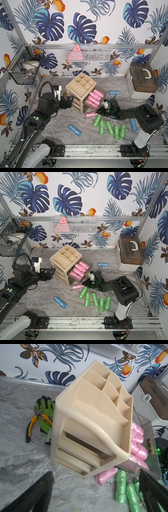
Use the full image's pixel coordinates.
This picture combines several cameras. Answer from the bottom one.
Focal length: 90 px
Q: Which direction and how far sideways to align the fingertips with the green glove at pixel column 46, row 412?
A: Left 227 millimetres.
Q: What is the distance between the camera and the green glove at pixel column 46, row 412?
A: Approximately 419 millimetres.
